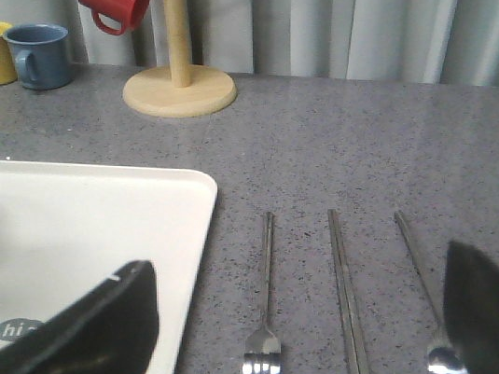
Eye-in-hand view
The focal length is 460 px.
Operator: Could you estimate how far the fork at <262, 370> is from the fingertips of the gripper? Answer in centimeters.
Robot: roughly 20.9 centimeters
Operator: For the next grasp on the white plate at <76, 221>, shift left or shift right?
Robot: I'd say left.
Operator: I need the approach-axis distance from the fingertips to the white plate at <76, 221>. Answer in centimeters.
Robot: 26.5 centimeters from the fingertips.
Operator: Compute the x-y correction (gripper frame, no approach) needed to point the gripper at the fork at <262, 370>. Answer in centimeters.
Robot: Move the gripper 2.5 centimeters left and 15.8 centimeters down.
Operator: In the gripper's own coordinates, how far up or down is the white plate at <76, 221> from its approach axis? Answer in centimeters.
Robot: It's 11.9 centimeters down in the gripper's frame.
